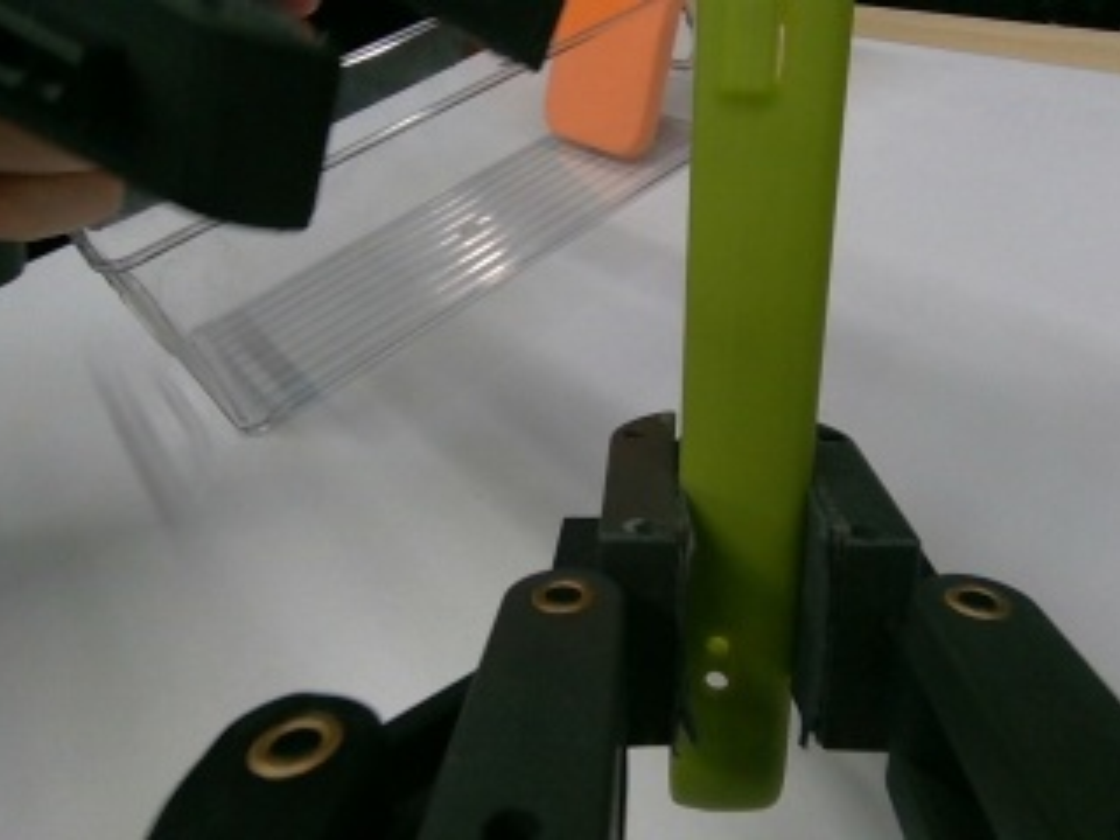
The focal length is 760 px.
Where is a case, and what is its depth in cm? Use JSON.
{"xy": [757, 264], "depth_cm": 7.5}
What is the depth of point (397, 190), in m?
0.367
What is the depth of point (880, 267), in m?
0.269
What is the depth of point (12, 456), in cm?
29.5
